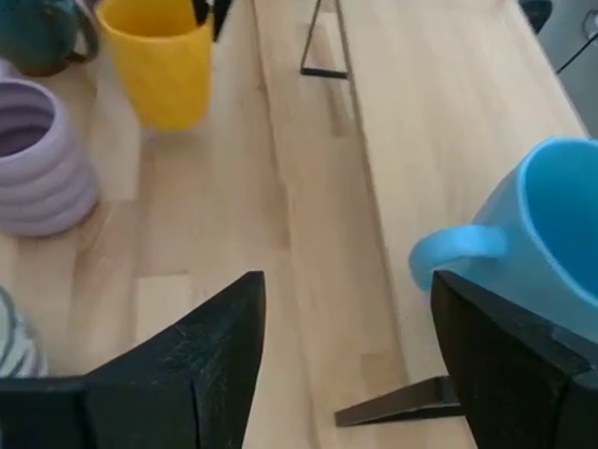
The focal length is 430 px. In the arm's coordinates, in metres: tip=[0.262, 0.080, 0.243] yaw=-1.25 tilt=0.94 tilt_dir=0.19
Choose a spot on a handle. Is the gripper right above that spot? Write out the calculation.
Handle: at (473, 241)
Spot straight below the gripper: (263, 420)
Gap right in the image ~ 0.059 m
Gap up in the image ~ 0.037 m
Image right, in the arm's axes = (cos(yaw), sin(yaw)) = (cos(-1.25), sin(-1.25)) = (0.315, -0.949)
Image up, in the arm's axes = (-sin(yaw), cos(yaw)) = (0.949, 0.315)
Move = gap right * image right + gap up * image up = 0.059 * (0.315, -0.949) + 0.037 * (0.949, 0.315) = (0.054, -0.044) m
Goal = tip + move = (0.262, 0.080) + (0.054, -0.044) = (0.316, 0.036) m
Distance to move = sqrt(0.054**2 + (-0.044)**2) = 0.070 m
Lined up (within 0.02 m)? 0.070 >= 0.02, so no
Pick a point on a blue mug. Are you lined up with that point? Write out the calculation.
Blue mug: at (586, 243)
Spot straight below the gripper: (263, 420)
Gap right in the image ~ 0.143 m
Gap up in the image ~ 0.062 m
Image right, in the arm's axes = (cos(yaw), sin(yaw)) = (cos(-1.25), sin(-1.25)) = (0.315, -0.949)
Image up, in the arm's axes = (-sin(yaw), cos(yaw)) = (0.949, 0.315)
Move = gap right * image right + gap up * image up = 0.143 * (0.315, -0.949) + 0.062 * (0.949, 0.315) = (0.104, -0.116) m
Goal = tip + move = (0.262, 0.080) + (0.104, -0.116) = (0.366, -0.036) m
Distance to move = sqrt(0.104**2 + (-0.116)**2) = 0.156 m
Lined up (within 0.02 m)? 0.156 >= 0.02, so no
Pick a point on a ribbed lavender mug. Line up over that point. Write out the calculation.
Ribbed lavender mug: at (4, 142)
Spot straight below the gripper: (263, 420)
Gap right in the image ~ -0.228 m
Gap up in the image ~ 0.190 m
Image right, in the arm's axes = (cos(yaw), sin(yaw)) = (cos(-1.25), sin(-1.25)) = (0.315, -0.949)
Image up, in the arm's axes = (-sin(yaw), cos(yaw)) = (0.949, 0.315)
Move = gap right * image right + gap up * image up = -0.228 * (0.315, -0.949) + 0.190 * (0.949, 0.315) = (0.108, 0.276) m
Goal = tip + move = (0.262, 0.080) + (0.108, 0.276) = (0.370, 0.356) m
Distance to move = sqrt(0.108**2 + 0.276**2) = 0.296 m
Lined up already (within 0.02 m)? 0.296 >= 0.02, so no
